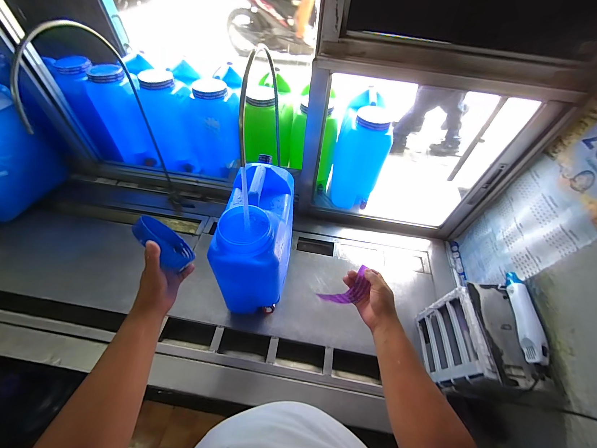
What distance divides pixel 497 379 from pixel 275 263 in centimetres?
52.4

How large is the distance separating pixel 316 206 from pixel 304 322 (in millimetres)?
469

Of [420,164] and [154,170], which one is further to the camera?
[420,164]

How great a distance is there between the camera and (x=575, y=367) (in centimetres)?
50.4

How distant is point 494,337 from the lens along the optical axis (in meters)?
0.59

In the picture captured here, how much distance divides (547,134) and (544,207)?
19.5 centimetres

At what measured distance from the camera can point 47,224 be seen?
3.190 feet

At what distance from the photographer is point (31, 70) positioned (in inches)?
31.70

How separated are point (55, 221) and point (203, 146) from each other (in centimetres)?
62.3

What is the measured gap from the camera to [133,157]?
3.702 feet

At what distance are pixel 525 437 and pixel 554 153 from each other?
2.226 ft

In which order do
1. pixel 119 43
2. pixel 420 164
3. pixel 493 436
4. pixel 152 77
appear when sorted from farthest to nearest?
1. pixel 420 164
2. pixel 119 43
3. pixel 152 77
4. pixel 493 436

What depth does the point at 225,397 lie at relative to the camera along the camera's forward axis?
2.520 ft

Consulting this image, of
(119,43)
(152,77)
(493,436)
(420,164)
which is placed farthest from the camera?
(420,164)

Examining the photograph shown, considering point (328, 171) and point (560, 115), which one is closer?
point (560, 115)

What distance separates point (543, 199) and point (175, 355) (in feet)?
3.60

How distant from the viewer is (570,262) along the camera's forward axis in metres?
0.54

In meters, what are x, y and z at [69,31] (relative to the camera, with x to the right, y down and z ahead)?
(-0.757, -0.637, 0.849)

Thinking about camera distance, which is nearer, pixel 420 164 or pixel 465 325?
pixel 465 325

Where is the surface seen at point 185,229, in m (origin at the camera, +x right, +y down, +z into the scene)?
(-0.456, 0.024, 1.036)

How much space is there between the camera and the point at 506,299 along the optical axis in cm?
64.0

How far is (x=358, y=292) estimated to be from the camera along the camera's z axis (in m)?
0.54

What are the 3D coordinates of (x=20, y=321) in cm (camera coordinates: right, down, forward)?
(-84.7, 29.8, 78.3)
